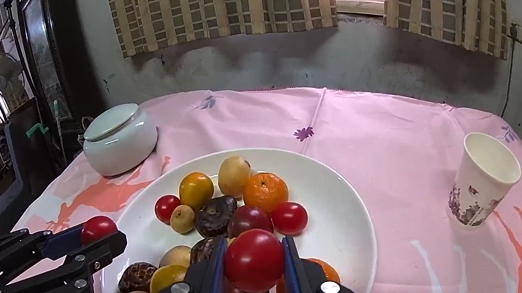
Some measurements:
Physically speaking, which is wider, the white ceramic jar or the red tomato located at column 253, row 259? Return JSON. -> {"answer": "white ceramic jar"}
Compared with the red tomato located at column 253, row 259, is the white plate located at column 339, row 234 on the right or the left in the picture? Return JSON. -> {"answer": "right"}
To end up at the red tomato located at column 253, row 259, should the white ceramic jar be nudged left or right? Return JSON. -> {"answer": "right"}
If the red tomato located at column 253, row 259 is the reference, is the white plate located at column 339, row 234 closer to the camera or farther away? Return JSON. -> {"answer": "farther"}
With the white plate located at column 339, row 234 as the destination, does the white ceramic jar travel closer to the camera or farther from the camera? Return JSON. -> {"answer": "closer"}
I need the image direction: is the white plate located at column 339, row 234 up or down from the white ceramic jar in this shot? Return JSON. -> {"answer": "down"}
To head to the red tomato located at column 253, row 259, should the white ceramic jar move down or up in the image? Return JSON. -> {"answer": "down"}
